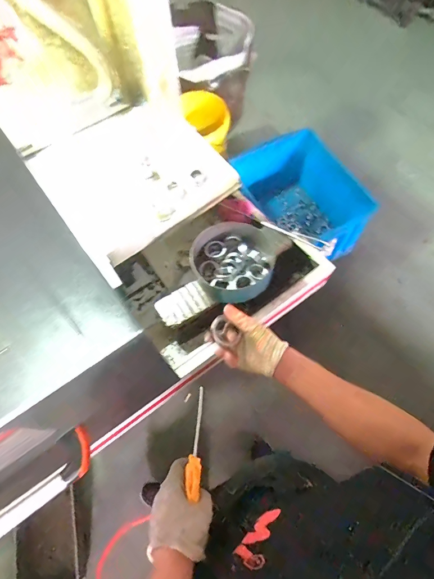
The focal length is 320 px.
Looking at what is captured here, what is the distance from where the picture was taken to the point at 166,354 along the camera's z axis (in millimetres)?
861

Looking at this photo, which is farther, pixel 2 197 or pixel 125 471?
pixel 125 471

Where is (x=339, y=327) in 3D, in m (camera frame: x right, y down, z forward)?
(0.725, 0.225, 1.924)

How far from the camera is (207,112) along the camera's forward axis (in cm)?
157.0

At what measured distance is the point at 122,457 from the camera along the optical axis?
50.92 inches

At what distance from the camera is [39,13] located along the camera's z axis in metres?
0.800

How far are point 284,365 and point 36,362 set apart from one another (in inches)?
13.89

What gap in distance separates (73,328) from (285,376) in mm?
327

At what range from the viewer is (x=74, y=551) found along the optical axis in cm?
120.0

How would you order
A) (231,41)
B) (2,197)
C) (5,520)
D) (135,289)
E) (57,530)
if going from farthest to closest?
(231,41) > (57,530) > (135,289) > (5,520) > (2,197)

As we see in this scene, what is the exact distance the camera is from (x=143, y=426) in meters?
1.332

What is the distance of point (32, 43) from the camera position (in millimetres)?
683

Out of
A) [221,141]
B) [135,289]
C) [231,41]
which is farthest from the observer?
[231,41]

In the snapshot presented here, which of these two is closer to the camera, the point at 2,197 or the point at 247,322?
the point at 2,197

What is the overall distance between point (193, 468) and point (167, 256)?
0.647 meters

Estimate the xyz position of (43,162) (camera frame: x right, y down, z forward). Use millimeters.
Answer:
(-593, -434, 1105)

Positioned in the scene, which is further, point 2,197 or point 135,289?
point 135,289

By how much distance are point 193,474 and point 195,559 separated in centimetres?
9.0

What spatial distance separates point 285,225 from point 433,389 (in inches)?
45.65

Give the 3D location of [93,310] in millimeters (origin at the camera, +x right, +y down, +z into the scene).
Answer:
(-144, 24, 378)

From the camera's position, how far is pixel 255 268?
0.803 meters

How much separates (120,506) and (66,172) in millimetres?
1222

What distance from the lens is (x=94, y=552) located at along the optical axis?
120.7 centimetres
